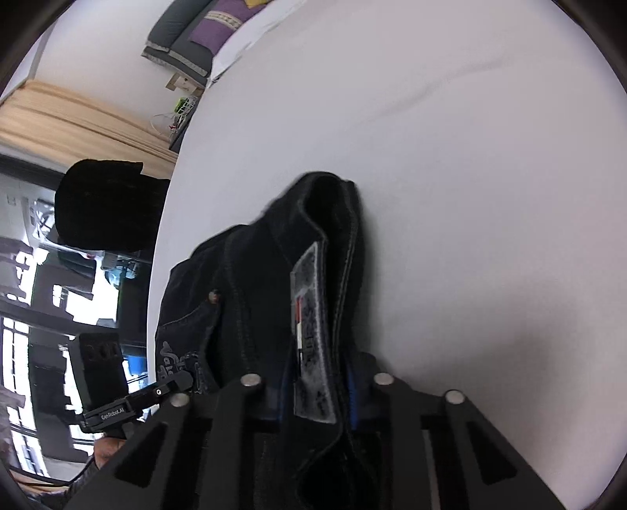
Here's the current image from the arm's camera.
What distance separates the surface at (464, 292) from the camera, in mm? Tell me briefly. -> Looking through the camera, the surface at (464, 292) is about 98 millimeters away.
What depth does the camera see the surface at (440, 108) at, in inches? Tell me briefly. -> In camera coordinates, the surface at (440, 108) has a depth of 4.8 inches.
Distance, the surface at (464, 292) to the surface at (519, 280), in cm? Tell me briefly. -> The surface at (464, 292) and the surface at (519, 280) are 2.9 centimeters apart.
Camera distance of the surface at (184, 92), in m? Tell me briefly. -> From the lens, the surface at (184, 92) is about 1.299 meters away.
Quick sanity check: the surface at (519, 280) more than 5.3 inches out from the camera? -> No.
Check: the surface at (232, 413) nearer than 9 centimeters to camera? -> Yes.
